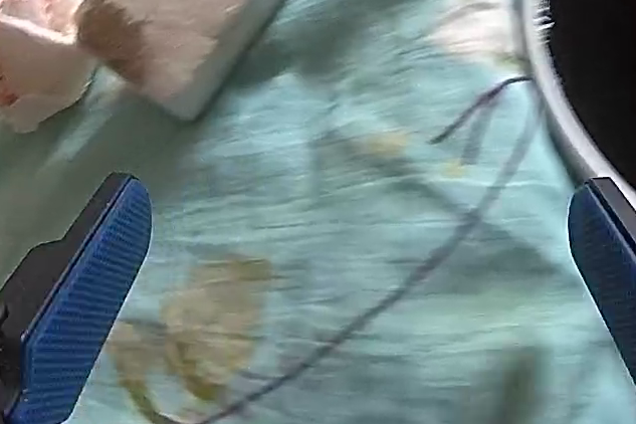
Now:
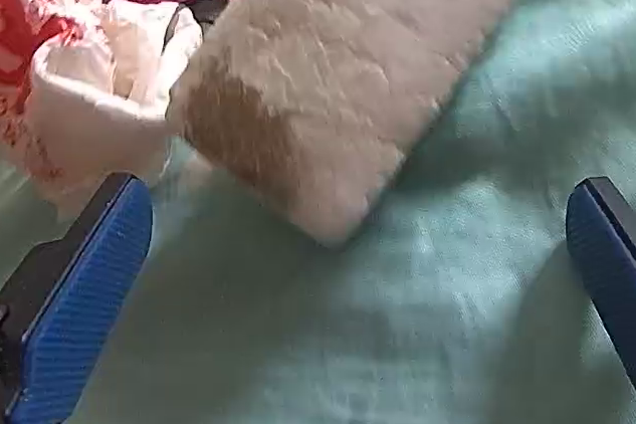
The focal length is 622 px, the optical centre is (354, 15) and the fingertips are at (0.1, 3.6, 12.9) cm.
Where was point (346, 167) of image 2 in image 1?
[178, 53]
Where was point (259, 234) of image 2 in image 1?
[146, 122]
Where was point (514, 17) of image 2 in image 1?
out of view
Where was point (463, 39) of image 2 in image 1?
out of view
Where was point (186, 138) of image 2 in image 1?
[85, 48]
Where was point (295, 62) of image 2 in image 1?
out of view
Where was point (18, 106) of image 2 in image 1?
out of view
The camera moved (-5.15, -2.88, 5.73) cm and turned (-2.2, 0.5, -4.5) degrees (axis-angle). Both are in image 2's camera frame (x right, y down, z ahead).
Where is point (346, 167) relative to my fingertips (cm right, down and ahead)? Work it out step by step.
Match in image 1: (178, 53)
Lens distortion: small
Without the rotation = (178, 53) rotated by (2.2, -0.5, 4.5) degrees = (171, 15)
Shift in x = 171 − 346 = -175 px
Pixels from centre = 171 − 354 = -183 px
Depth = (focal length × move right − pixels from centre × move ahead) / shift = (622 × (-5.15) − (-183) × 5.73) / (-175) = (-3203.3 − (-1048.59)) / (-175) = -2154.71 / (-175) = 12.3 cm
Right of the camera = (x − centre x) × depth / focal length = (346 − 354) × 12.3 / 622 = -0.2 cm
Down from the camera = (y − centre y) × depth / focal length = (167 − 15) × 12.3 / 622 = 3.0 cm
From the fingertips = (right, down, depth) − fingertips = (-0.2, 3.0, 12.3) − (0.1, 3.6, 12.9) = (-0.3, -0.6, -0.6) cm
Between the fingers? yes
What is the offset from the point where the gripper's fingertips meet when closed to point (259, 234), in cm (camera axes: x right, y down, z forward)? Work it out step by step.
Match in image 1: (146, 122)
Lens distortion: small
Without the rotation = (146, 122) rotated by (2.2, -0.5, 4.5) degrees = (134, 81)
Shift in y = 81 − 234 = -153 px
Pixels from centre = 81 − 15 = 66 px
Depth = (focal length × move down − pixels from centre × move ahead) / shift = (622 × (-2.88) − 66 × 5.73) / (-153) = (-1791.36 − 378.18) / (-153) = -2169.54 / (-153) = 14.2 cm
Right of the camera ≈ -2.3 cm
Down from the camera ≈ 5.3 cm
From the fingertips = (right, down, depth) − fingertips = (-2.3, 5.3, 14.2) − (0.1, 3.6, 12.9) = (-2.4, 1.7, 1.3) cm
Between the fingers? no
